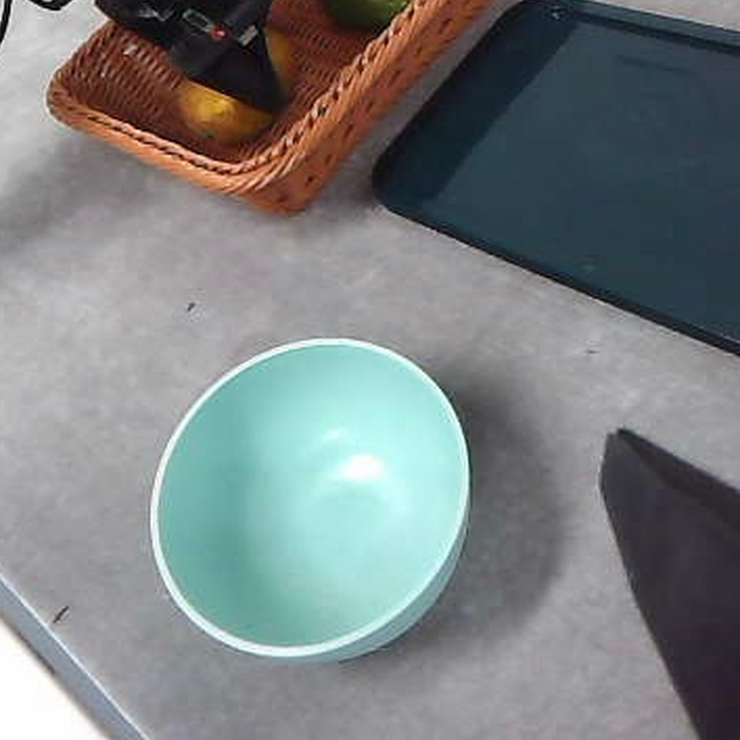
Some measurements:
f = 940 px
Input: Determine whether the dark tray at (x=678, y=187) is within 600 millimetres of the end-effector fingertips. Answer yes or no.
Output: Yes.
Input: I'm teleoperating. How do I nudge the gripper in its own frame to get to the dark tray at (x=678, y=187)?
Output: 188 millimetres to the right; 60 millimetres down; 295 millimetres forward.
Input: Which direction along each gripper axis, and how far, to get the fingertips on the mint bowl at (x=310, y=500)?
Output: 22 millimetres to the right; 170 millimetres down; 218 millimetres forward.
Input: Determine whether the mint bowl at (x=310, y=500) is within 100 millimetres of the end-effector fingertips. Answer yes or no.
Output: No.
